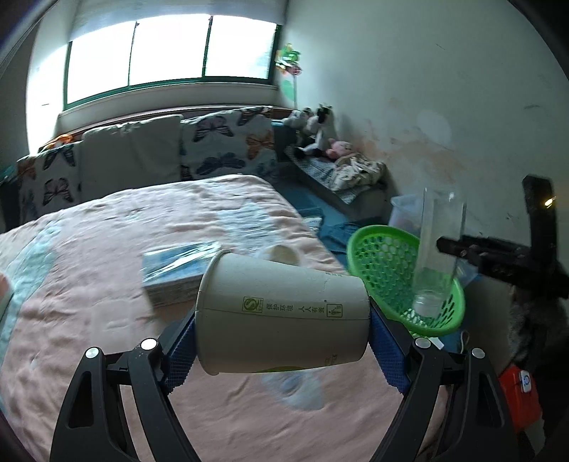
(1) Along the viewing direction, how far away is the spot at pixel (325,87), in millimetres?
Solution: 1232
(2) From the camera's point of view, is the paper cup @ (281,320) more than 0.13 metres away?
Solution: No
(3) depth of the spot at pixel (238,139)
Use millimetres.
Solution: 1078
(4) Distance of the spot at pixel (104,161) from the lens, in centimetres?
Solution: 76.7
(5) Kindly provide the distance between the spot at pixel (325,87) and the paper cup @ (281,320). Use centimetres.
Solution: 161.4
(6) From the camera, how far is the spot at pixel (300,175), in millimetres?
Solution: 1350
